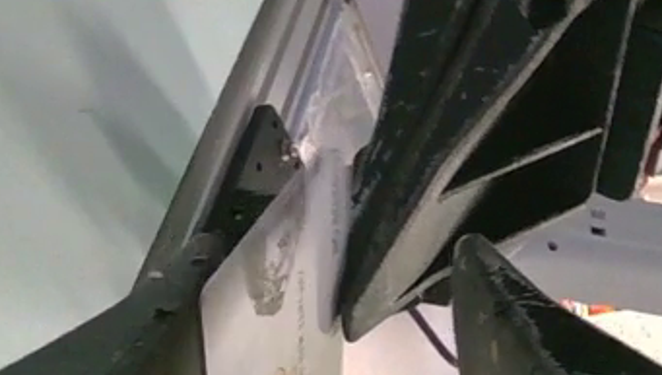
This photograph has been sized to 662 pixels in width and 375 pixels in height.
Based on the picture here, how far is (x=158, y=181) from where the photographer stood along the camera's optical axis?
45.2cm

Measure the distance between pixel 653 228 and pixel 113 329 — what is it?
1.264ft

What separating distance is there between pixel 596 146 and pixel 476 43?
4.9 cm

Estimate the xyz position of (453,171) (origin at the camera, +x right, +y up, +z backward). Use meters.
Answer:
(0.027, 0.004, -0.183)

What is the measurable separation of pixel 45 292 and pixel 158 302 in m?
0.28

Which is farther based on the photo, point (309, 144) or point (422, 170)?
point (309, 144)

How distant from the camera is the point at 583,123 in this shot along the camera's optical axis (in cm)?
19.7

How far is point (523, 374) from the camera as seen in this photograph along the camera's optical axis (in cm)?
9.2

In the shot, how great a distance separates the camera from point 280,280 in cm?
15.3

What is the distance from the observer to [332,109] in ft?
2.21

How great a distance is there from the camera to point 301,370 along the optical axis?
16.5 centimetres

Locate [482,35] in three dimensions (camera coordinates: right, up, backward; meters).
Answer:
(0.032, 0.032, -0.172)

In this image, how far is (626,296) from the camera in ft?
1.41

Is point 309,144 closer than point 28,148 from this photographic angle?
No

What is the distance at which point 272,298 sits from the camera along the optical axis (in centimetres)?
15.0

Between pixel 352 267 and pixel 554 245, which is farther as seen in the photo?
pixel 554 245

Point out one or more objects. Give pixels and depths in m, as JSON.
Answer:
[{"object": "aluminium rail", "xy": [266, 74], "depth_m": 0.567}, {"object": "credit card", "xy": [276, 358], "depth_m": 0.155}]

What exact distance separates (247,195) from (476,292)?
393 mm
